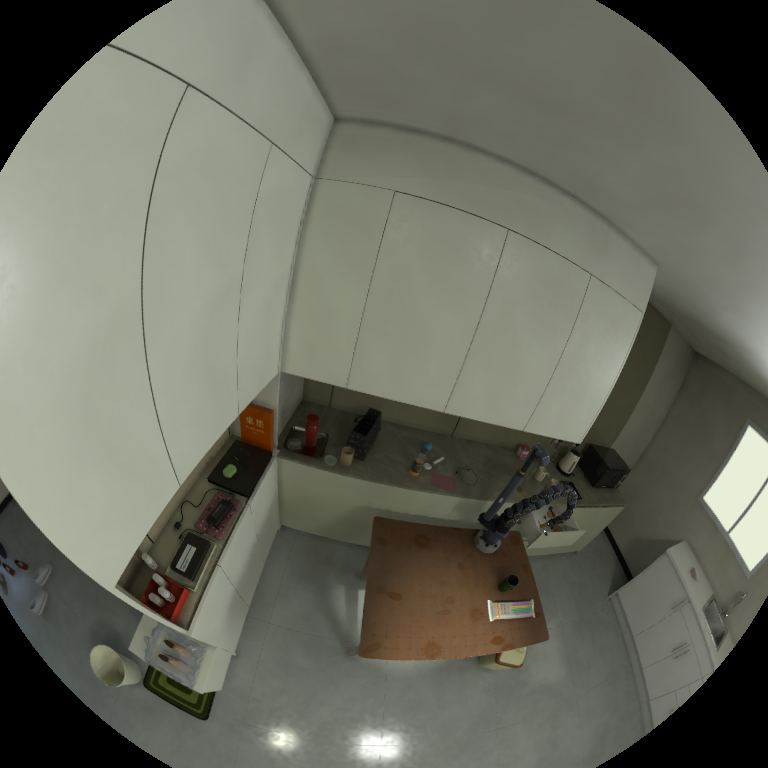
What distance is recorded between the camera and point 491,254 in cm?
90.6

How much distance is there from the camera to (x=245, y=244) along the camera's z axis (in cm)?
57.6

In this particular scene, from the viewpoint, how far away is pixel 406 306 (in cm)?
102.6

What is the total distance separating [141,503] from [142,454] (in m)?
0.12

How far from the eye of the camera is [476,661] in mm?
1046

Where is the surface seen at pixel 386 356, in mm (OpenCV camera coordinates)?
(11, -118, 1125)

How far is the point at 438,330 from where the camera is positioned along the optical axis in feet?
3.48

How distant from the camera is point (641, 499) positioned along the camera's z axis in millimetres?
1926

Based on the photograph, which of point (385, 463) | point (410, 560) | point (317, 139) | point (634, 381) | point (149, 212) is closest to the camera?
point (149, 212)

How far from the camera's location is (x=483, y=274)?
94.5 cm

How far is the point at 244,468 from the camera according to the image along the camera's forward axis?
3.998 ft

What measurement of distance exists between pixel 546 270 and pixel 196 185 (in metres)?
1.21

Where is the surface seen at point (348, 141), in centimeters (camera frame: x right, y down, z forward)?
(-14.0, -95.6, 72.5)

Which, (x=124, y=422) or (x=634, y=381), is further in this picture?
(x=634, y=381)

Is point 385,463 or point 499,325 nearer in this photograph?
point 499,325

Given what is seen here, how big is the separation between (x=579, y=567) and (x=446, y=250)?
129.62 inches

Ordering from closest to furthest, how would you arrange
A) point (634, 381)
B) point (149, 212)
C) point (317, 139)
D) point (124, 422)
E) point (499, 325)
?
point (149, 212) → point (124, 422) → point (317, 139) → point (499, 325) → point (634, 381)

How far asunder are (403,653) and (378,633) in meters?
0.15

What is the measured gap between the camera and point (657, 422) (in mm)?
1939

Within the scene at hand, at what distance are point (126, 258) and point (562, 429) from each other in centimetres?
179.5

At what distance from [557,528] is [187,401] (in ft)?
7.85

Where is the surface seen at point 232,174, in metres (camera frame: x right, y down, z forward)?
(-0.338, -0.468, 0.389)
